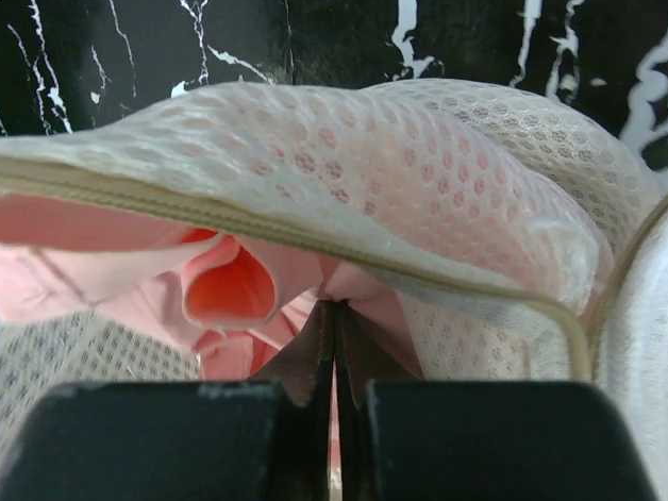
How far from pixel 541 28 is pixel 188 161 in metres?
0.101

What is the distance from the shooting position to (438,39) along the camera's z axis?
0.125 meters

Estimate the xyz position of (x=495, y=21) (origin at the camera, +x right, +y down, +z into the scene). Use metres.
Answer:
(0.045, -0.065, 0.117)

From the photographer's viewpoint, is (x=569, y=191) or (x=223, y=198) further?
(x=569, y=191)

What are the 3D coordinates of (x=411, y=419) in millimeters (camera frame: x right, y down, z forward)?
(6, 13, 32)

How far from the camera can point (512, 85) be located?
0.397 feet

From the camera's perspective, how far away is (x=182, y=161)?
0.076 meters

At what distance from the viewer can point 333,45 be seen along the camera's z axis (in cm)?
14.0

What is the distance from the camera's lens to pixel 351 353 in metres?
0.092

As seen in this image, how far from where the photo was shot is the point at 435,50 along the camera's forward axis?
0.415ft

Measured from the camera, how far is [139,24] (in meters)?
0.172

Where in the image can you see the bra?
(113, 284)

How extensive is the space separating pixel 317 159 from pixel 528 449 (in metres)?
0.071

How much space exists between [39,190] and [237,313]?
0.161 feet

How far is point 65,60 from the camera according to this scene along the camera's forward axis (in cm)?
20.0

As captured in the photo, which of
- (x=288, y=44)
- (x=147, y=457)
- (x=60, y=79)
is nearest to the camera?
(x=147, y=457)

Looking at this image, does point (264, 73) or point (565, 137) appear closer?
point (565, 137)

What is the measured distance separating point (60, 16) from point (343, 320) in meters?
0.193
